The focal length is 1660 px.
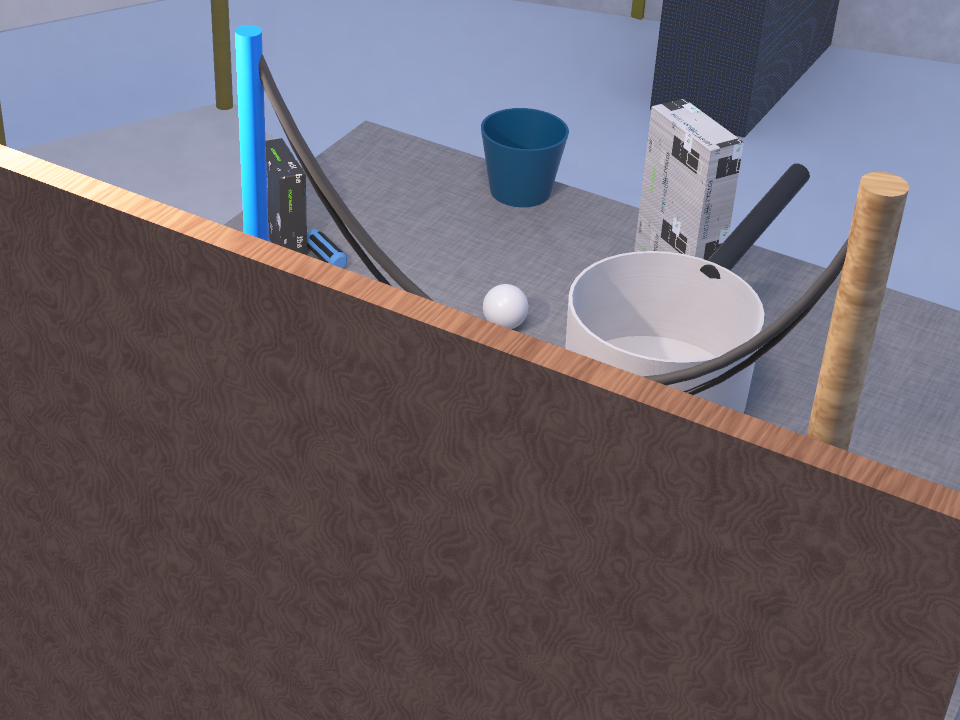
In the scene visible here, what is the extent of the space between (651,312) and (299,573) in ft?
1.931

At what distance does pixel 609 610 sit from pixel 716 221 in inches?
28.31

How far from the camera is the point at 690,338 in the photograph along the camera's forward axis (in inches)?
61.02

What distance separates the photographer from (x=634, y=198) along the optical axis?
3460 millimetres

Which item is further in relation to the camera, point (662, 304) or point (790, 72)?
point (790, 72)

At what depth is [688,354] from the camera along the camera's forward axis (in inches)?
60.62

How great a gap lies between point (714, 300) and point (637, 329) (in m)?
0.082

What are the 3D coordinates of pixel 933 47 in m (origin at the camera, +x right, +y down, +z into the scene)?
(1.102, -0.760, 4.037)

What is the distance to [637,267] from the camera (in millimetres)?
1515

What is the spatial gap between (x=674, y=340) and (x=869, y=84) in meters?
2.571

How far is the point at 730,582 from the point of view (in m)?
0.875

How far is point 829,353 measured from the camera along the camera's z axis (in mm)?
1057

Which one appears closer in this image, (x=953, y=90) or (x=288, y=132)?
(x=288, y=132)

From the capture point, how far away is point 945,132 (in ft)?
12.336

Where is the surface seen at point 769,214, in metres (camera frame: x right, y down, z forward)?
(0.270, -0.136, 1.548)

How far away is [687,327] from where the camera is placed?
1.546m

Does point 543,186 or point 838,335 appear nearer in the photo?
point 838,335
